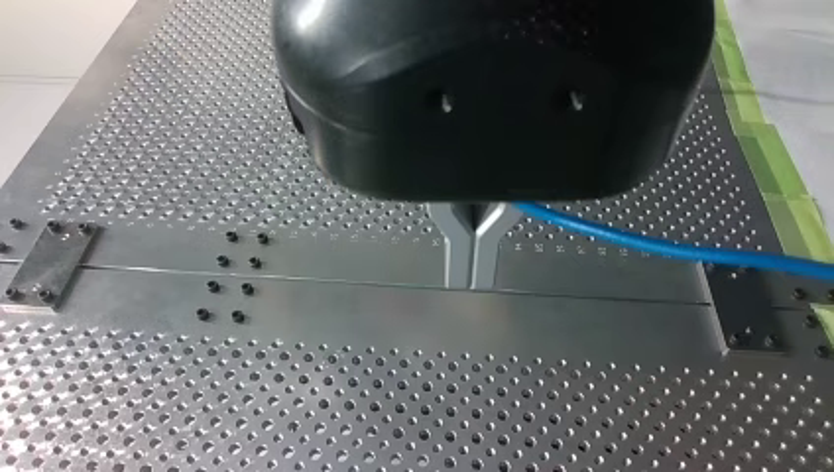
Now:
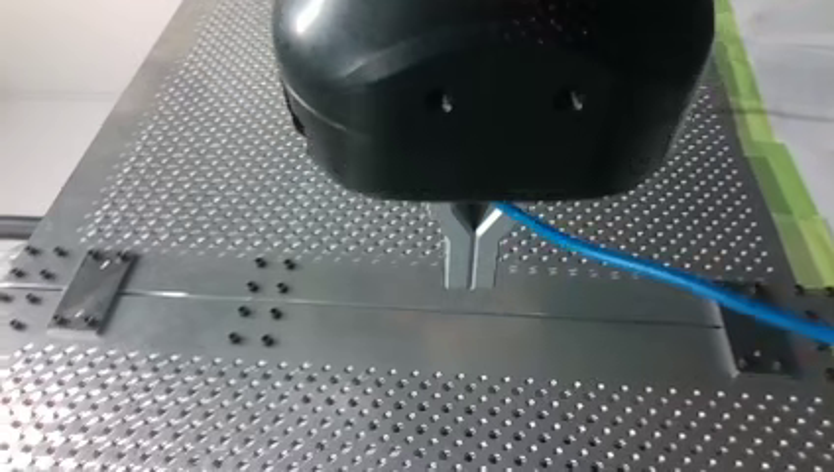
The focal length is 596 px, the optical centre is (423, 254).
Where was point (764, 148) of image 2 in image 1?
[753, 129]
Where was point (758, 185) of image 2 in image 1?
[747, 165]
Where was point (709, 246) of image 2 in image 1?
[698, 224]
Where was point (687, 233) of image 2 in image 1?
[676, 210]
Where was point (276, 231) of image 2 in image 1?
[250, 204]
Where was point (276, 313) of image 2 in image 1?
[248, 289]
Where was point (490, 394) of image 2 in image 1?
[474, 372]
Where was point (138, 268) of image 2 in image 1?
[101, 241]
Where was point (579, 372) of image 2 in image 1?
[567, 350]
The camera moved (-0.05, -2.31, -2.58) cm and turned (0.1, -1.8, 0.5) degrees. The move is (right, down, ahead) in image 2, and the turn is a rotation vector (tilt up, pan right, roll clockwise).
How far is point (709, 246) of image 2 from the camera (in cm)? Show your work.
Same point in image 1: (698, 224)
Lens distortion: small
Corrected for the turn = (698, 224) rotated by (-0.1, 1.8, -0.5) degrees = (721, 222)
Parallax in y = 222 - 246 = -24 px
Pixels from centre = 222 - 254 = -32 px
Depth = (focal length * move down - pixels from centre * move ahead) / parallax = (596 * (-2.31) - (-32) * (-2.58)) / (-24) = (-1376.76 - 82.56) / (-24) = -1459.32 / (-24) = 60.8 cm
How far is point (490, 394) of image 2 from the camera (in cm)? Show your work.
Same point in image 1: (474, 372)
Lens distortion: small
Corrected for the turn = (474, 372) rotated by (-0.1, 1.8, -0.5) degrees = (494, 373)
Parallax in y = 373 - 394 = -21 px
Pixels from centre = 373 - 254 = 119 px
Depth = (focal length * move down - pixels from centre * move ahead) / parallax = (596 * (-2.31) - 119 * (-2.58)) / (-21) = (-1376.76 - (-307.02)) / (-21) = -1069.74 / (-21) = 50.9 cm
